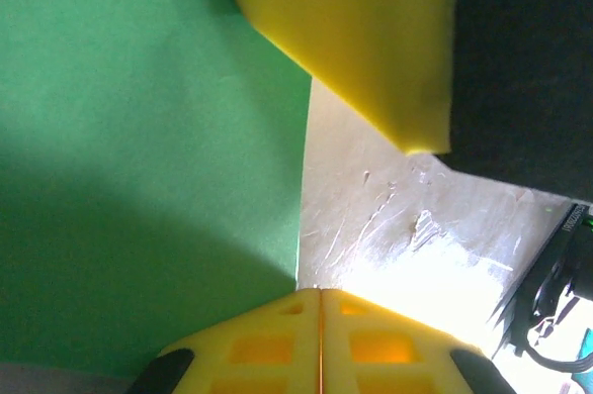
TCP correction for the paper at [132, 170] - left by 0.03 metres and up by 0.05 metres
sensor-to-paper distance - 0.05 metres
